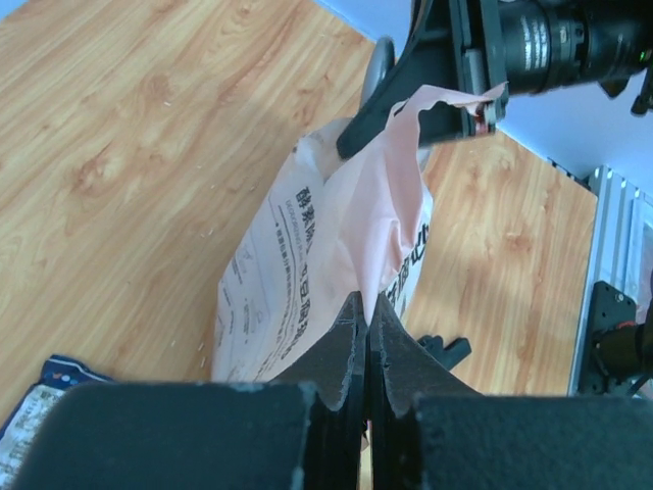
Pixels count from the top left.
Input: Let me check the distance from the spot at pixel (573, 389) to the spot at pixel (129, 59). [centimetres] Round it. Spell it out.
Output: Sixty-two centimetres.
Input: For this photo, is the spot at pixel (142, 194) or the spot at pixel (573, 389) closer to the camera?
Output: The spot at pixel (142, 194).
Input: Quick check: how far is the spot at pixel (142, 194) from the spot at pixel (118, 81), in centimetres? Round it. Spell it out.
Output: Thirteen centimetres.
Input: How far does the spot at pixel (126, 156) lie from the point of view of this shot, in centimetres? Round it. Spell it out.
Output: Forty-four centimetres.
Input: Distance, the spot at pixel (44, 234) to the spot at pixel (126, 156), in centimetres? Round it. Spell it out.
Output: Ten centimetres.
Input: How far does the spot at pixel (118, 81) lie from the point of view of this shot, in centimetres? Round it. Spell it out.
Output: Forty-six centimetres.
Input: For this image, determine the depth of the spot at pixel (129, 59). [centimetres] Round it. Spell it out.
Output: Forty-seven centimetres.
